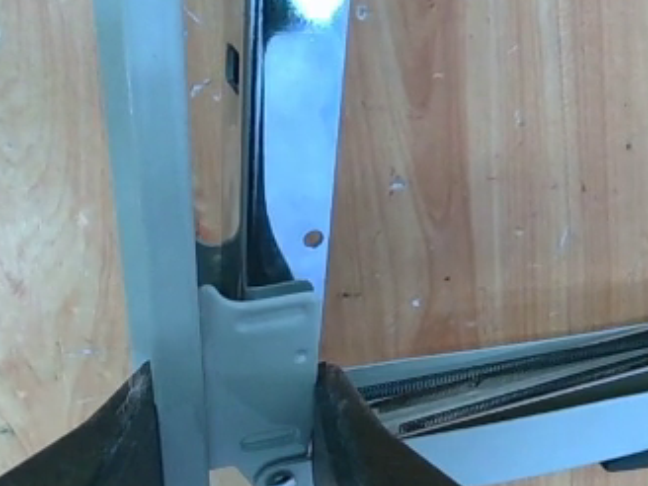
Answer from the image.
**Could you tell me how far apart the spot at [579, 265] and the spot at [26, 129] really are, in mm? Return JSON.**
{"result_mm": 137}

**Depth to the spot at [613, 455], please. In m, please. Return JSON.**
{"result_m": 0.173}

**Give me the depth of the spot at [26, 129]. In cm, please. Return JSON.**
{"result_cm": 16.2}

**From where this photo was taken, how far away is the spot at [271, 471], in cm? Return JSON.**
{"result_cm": 13.7}

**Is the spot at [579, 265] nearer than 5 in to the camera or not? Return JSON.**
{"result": false}

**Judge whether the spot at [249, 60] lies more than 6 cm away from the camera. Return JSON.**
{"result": true}

